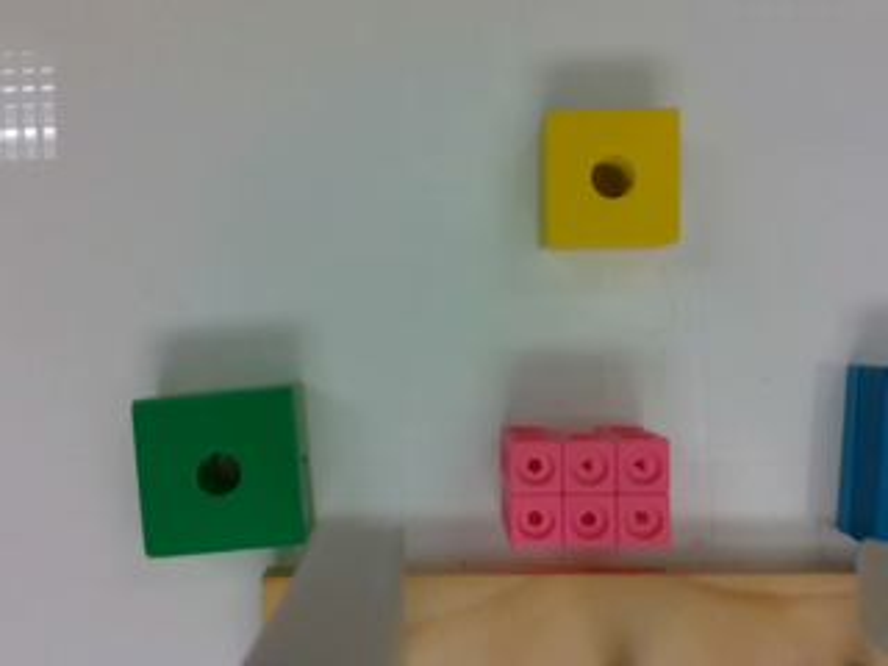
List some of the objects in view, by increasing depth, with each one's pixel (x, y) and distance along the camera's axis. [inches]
1. pink cube block: [589, 462], 12.3 in
2. pink cube block: [531, 456], 12.3 in
3. pink cube block: [642, 462], 12.4 in
4. pink cube block: [589, 520], 12.4 in
5. pink cube block: [642, 517], 12.4 in
6. pink cube block: [528, 520], 12.4 in
7. yellow cube: [611, 178], 13.1 in
8. green cube: [217, 470], 13.1 in

